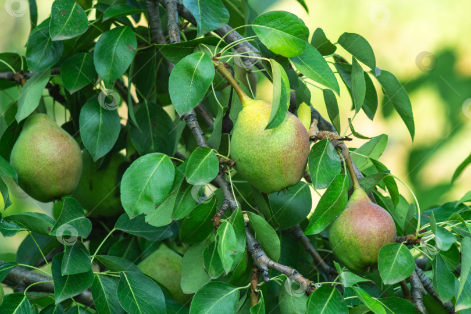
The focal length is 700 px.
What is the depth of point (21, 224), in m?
0.59
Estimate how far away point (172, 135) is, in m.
0.74
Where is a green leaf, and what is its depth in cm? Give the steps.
Position in the image: (186, 47)
Opposite edges: (161, 53), (223, 42)
Apparent span = sqrt((223 - 161)^2 + (53 - 42)^2) = 63 px
True span ≈ 5.3 cm
Distance from the camera = focal length * true span / apparent span = 700 * 5.3 / 63 = 58.9 cm
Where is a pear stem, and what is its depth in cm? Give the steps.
Position in the image: (234, 84)
Opposite edges: (217, 61), (248, 103)
Apparent span = sqrt((248 - 217)^2 + (103 - 61)^2) = 52 px
True span ≈ 4.3 cm
Distance from the camera = focal length * true span / apparent span = 700 * 4.3 / 52 = 57.9 cm
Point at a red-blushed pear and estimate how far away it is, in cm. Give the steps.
Position in the image: (266, 146)
Opposite edges: (221, 63), (289, 185)
Apparent span = sqrt((289 - 221)^2 + (185 - 63)^2) = 140 px
True span ≈ 11.1 cm
Distance from the camera = focal length * true span / apparent span = 700 * 11.1 / 140 = 55.5 cm
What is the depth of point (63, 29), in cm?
63.3
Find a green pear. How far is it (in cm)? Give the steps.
Position in the image: (46, 159)
Opposite edges: (34, 114), (56, 198)
Apparent span = sqrt((56 - 34)^2 + (198 - 114)^2) = 87 px
True span ≈ 8.4 cm
Distance from the camera = focal length * true span / apparent span = 700 * 8.4 / 87 = 67.6 cm
